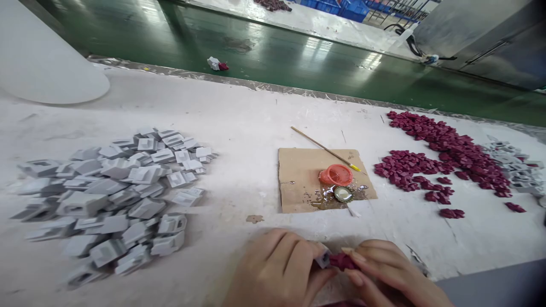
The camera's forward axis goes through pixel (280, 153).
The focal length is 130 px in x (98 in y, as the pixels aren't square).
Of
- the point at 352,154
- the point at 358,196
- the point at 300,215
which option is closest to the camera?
the point at 300,215

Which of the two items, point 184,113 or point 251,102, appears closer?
point 184,113

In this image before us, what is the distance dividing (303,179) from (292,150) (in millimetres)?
62

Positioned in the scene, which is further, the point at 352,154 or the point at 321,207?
the point at 352,154

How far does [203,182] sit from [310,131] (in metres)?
0.206

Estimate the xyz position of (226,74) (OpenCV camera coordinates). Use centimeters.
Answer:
(-11.4, -22.2, 28.1)

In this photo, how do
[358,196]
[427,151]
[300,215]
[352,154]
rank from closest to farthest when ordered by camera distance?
[300,215]
[358,196]
[352,154]
[427,151]

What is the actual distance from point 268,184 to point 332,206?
0.325 ft

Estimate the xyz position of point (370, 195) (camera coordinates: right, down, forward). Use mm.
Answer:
(138, 85, 204)

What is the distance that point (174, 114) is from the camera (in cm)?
20.4

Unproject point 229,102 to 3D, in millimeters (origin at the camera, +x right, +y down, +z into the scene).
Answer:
(-92, -122, 239)

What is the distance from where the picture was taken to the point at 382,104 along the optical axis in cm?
34.4

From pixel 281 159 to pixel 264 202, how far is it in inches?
3.19

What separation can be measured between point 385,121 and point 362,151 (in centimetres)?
14.4

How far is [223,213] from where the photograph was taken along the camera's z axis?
0.159m

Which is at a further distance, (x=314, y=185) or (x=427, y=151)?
(x=427, y=151)

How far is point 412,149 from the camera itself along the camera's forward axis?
0.287m

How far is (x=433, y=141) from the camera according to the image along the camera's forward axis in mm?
304

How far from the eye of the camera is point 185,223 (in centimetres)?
14.5

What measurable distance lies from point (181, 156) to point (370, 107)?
0.407 metres

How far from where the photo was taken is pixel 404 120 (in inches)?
12.31

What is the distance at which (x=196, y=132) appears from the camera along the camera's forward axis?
198mm

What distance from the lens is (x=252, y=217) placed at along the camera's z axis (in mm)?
163
